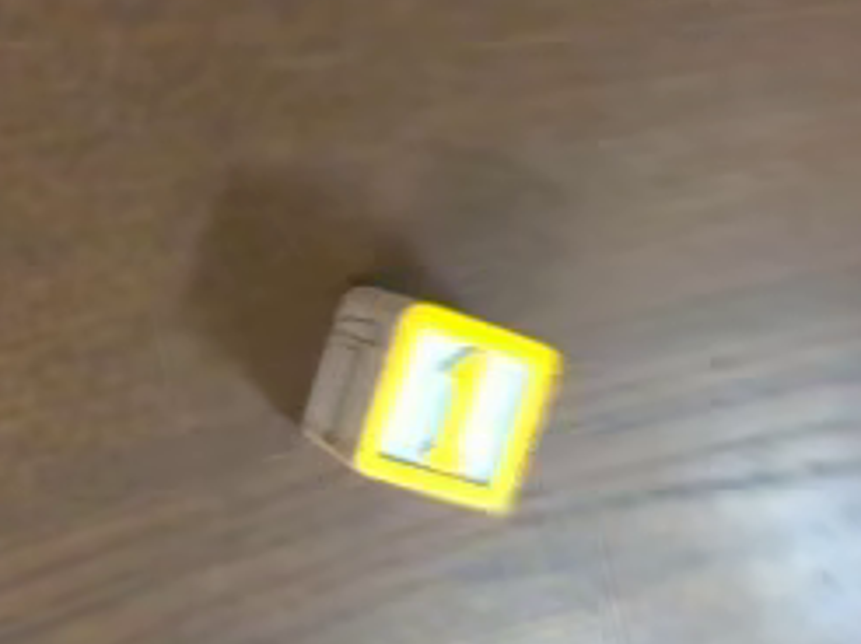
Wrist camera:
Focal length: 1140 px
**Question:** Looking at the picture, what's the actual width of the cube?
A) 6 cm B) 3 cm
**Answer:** B)

